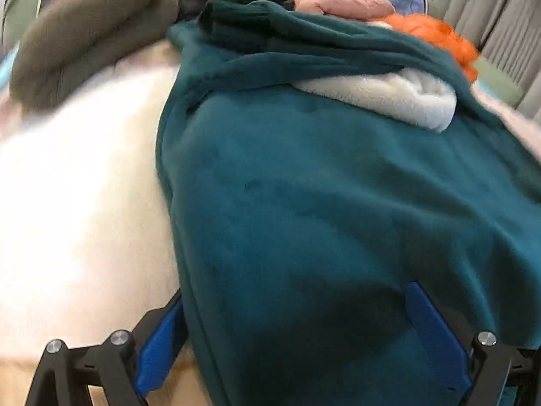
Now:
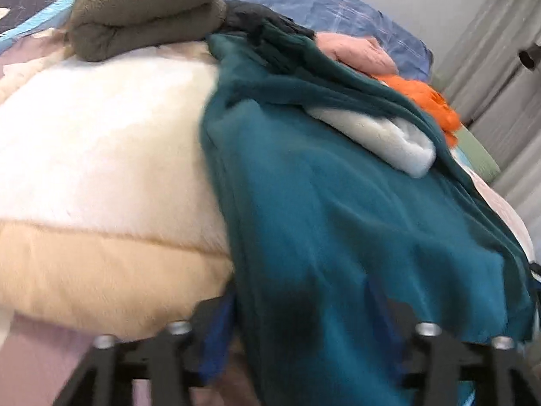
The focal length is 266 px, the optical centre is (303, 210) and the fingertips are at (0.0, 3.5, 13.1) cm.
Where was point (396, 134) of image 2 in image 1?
[406, 89]
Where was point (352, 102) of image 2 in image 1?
[344, 64]
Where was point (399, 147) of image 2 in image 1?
[412, 104]
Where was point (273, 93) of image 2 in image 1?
[241, 79]
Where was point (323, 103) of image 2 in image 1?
[308, 74]
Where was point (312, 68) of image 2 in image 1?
[286, 35]
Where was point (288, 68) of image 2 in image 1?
[256, 44]
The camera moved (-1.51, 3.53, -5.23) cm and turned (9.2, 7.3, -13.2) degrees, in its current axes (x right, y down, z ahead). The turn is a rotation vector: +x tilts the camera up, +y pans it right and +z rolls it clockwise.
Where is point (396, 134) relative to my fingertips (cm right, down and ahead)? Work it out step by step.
Same point in image 1: (406, 89)
Lens distortion: too large to triangulate
Estimated depth ≈ 29.6 cm
Right of the camera ≈ 11.2 cm
Down from the camera ≈ -9.1 cm
From the fingertips = (right, down, depth) - fingertips = (11.2, -9.1, 29.6) - (0.0, 3.5, 13.1) = (11.2, -12.6, 16.5) cm
Between the fingers? no
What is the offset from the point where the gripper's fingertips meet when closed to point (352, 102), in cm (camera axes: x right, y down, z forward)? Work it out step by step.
Same point in image 1: (344, 64)
Lens distortion: too large to triangulate
Estimated depth ≈ 27.8 cm
Right of the camera ≈ 5.6 cm
Down from the camera ≈ -12.1 cm
From the fingertips = (right, down, depth) - fingertips = (5.6, -12.1, 27.8) - (0.0, 3.5, 13.1) = (5.6, -15.6, 14.7) cm
Between the fingers? no
